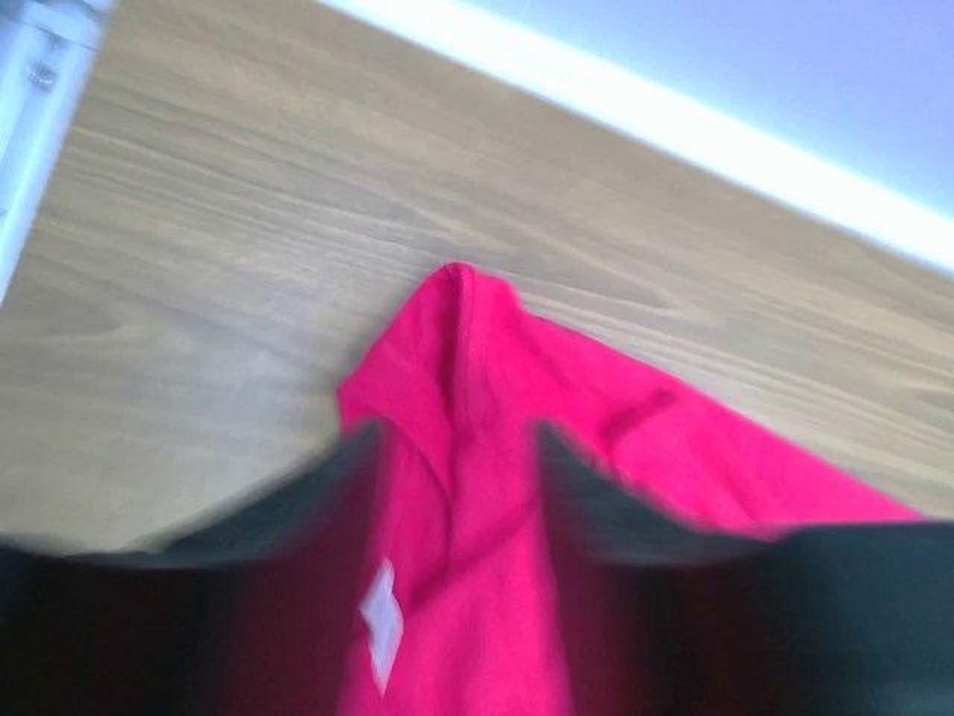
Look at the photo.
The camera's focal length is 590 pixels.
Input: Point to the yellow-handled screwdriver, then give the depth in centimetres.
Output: no yellow-handled screwdriver visible
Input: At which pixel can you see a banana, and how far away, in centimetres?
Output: can't see any banana
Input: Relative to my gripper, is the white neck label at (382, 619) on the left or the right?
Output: left
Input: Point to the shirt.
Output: (491, 448)
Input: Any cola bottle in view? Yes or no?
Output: no
